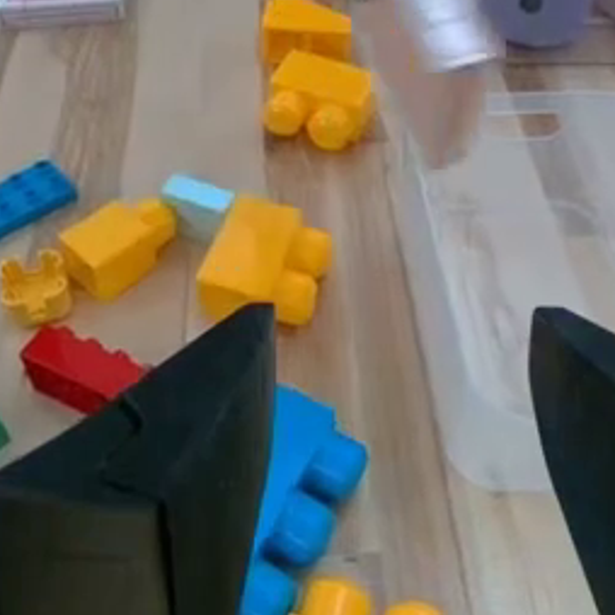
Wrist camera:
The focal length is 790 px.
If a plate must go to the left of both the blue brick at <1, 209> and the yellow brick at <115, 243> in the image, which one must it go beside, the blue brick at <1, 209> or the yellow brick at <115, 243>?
the blue brick

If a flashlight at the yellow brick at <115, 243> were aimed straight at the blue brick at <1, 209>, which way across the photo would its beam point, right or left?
left

